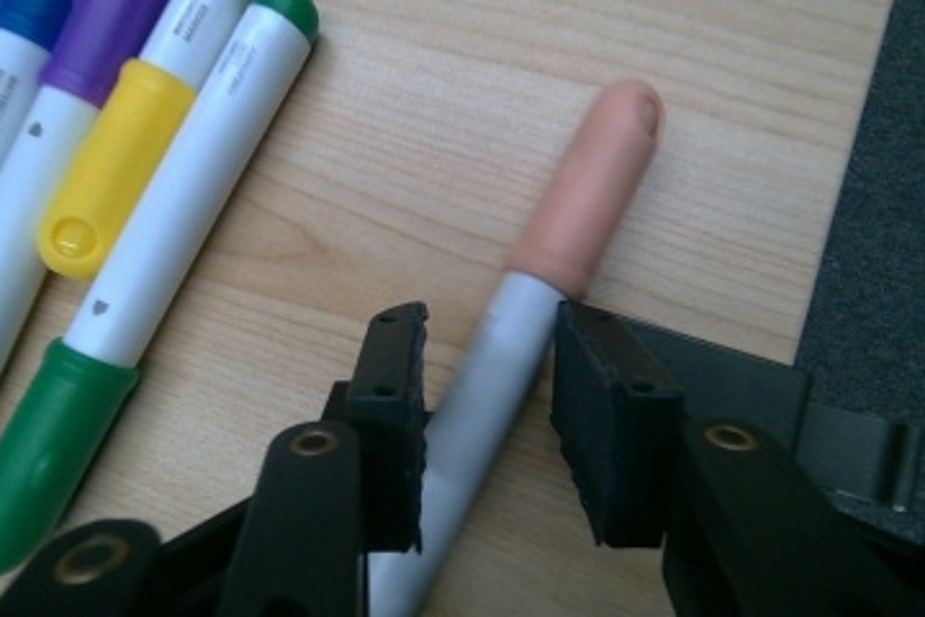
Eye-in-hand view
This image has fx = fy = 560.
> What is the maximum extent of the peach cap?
47 mm
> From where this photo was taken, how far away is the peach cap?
114 mm
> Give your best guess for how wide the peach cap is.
16 mm
